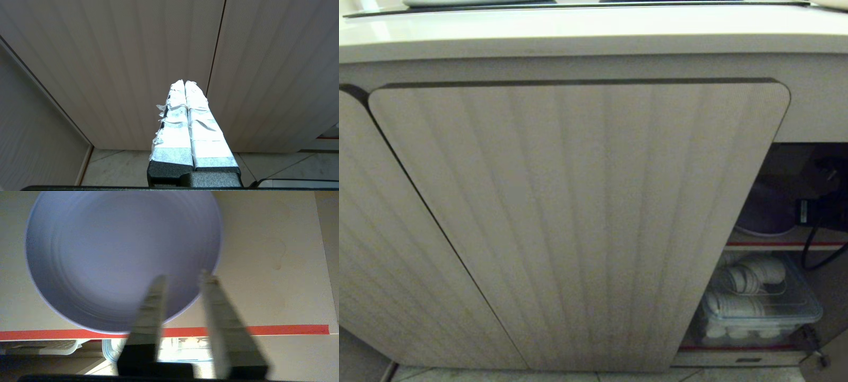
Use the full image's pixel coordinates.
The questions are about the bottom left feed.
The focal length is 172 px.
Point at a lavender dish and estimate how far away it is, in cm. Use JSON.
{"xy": [118, 257], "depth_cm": 19.7}
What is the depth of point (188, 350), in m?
0.373
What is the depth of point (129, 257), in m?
0.197
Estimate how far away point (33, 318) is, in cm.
18.8
